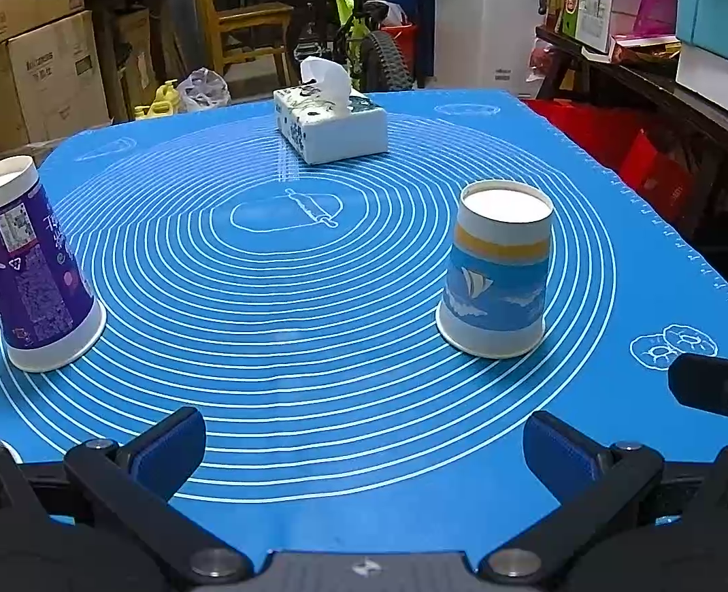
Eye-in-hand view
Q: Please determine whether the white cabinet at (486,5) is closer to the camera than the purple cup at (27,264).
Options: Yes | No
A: No
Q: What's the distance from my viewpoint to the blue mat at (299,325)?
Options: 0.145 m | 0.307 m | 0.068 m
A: 0.307 m
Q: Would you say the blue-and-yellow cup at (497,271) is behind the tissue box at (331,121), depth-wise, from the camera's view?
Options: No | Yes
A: No
